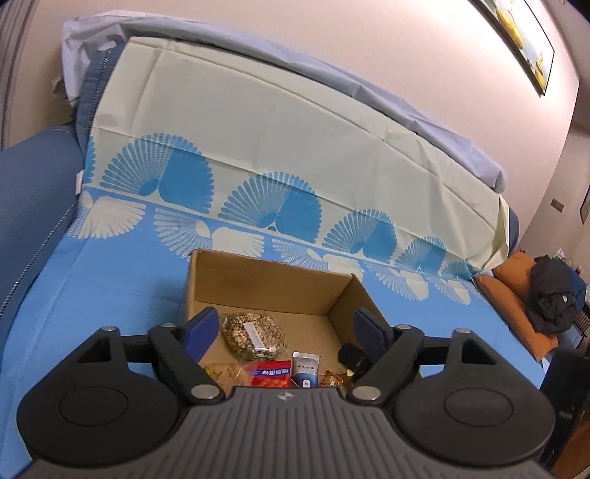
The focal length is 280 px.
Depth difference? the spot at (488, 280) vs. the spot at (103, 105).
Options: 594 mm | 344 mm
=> 594 mm
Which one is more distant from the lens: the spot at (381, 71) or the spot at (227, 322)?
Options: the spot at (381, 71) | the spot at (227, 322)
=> the spot at (381, 71)
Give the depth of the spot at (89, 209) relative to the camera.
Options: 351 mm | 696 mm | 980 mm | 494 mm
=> 494 mm
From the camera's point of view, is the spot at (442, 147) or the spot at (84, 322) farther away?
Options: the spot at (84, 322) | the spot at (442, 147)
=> the spot at (442, 147)
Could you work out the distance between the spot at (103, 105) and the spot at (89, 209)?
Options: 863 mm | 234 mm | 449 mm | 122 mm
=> 234 mm
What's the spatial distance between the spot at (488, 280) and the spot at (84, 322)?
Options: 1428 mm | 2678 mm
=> 1428 mm
